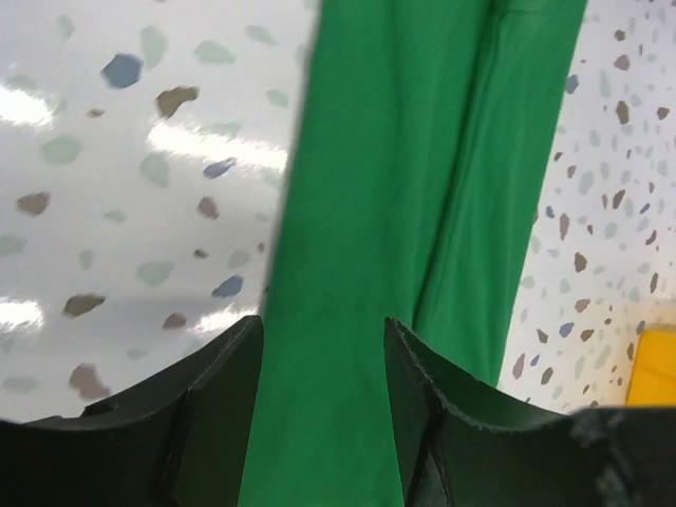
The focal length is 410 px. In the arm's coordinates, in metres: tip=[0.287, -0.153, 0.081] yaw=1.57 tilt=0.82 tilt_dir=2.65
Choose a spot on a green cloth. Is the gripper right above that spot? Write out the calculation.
Green cloth: pixel (416, 164)
Where the gripper would land: (263, 287)
Error right in the picture ≈ 0.086 m
Error up in the picture ≈ 0.064 m
Picture right, in the arm's axes = (cos(yaw), sin(yaw)) = (cos(1.57), sin(1.57)) = (0.001, 1.000)
Picture up, in the arm's axes = (-sin(yaw), cos(yaw)) = (-1.000, 0.001)
Move = error right · picture right + error up · picture up = 0.086 · (0.001, 1.000) + 0.064 · (-1.000, 0.001) = (-0.064, 0.086) m
Goal = tip + move = (0.287, -0.153) + (-0.064, 0.086) = (0.223, -0.067) m
Distance to move = √((-0.064)² + 0.086²) = 0.107 m
Lined up (within 0.02 m)? 0.107 ≥ 0.02, so no
